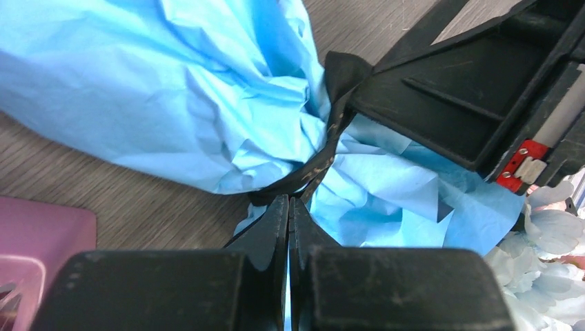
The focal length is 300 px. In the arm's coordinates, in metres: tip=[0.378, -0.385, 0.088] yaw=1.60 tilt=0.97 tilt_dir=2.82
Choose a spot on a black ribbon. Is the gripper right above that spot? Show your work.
Black ribbon: at (310, 169)
Where the gripper would land: (245, 193)
Gap right in the image ≈ 0.005 m
Gap up in the image ≈ 0.017 m
Image right, in the arm's axes = (cos(yaw), sin(yaw)) = (cos(1.60), sin(1.60)) = (-0.029, 1.000)
Image up, in the arm's axes = (-sin(yaw), cos(yaw)) = (-1.000, -0.029)
Move = gap right × image right + gap up × image up = 0.005 × (-0.029, 1.000) + 0.017 × (-1.000, -0.029) = (-0.017, 0.005) m
Goal = tip + move = (0.378, -0.385) + (-0.017, 0.005) = (0.361, -0.380) m
Distance to move = √((-0.017)² + 0.005²) = 0.018 m
Lined up (within 0.02 m)? 0.018 < 0.02, so yes
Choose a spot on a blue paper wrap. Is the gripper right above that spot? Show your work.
Blue paper wrap: at (207, 103)
Where the gripper would land: (245, 193)
Gap right in the image ≈ -0.041 m
Gap up in the image ≈ 0.044 m
Image right, in the arm's axes = (cos(yaw), sin(yaw)) = (cos(1.60), sin(1.60)) = (-0.029, 1.000)
Image up, in the arm's axes = (-sin(yaw), cos(yaw)) = (-1.000, -0.029)
Move = gap right × image right + gap up × image up = -0.041 × (-0.029, 1.000) + 0.044 × (-1.000, -0.029) = (-0.043, -0.042) m
Goal = tip + move = (0.378, -0.385) + (-0.043, -0.042) = (0.335, -0.427) m
Distance to move = √((-0.043)² + (-0.042)²) = 0.060 m
Lined up (within 0.02 m)? 0.060 ≥ 0.02, so no
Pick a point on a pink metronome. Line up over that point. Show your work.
Pink metronome: at (34, 234)
Where the gripper would land: (245, 193)
Gap right in the image ≈ -0.104 m
Gap up in the image ≈ -0.009 m
Image right, in the arm's axes = (cos(yaw), sin(yaw)) = (cos(1.60), sin(1.60)) = (-0.029, 1.000)
Image up, in the arm's axes = (-sin(yaw), cos(yaw)) = (-1.000, -0.029)
Move = gap right × image right + gap up × image up = -0.104 × (-0.029, 1.000) + (-0.009) × (-1.000, -0.029) = (0.012, -0.104) m
Goal = tip + move = (0.378, -0.385) + (0.012, -0.104) = (0.390, -0.489) m
Distance to move = √(0.012² + (-0.104)²) = 0.105 m
Lined up already (within 0.02 m)? 0.105 ≥ 0.02, so no
